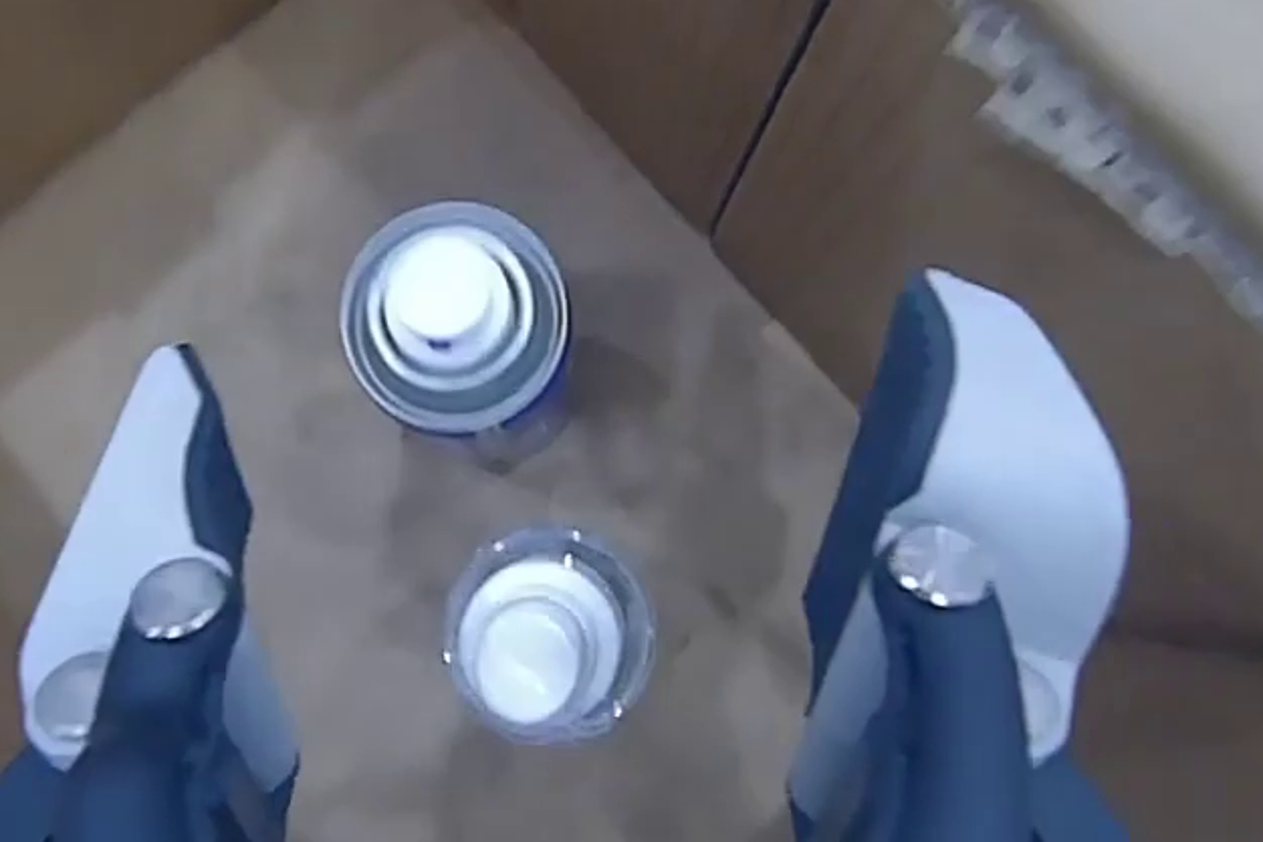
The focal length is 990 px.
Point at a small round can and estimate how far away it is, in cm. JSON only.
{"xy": [456, 303], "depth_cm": 16.8}
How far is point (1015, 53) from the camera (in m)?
0.13
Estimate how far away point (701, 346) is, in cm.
27.6
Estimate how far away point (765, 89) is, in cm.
19.3
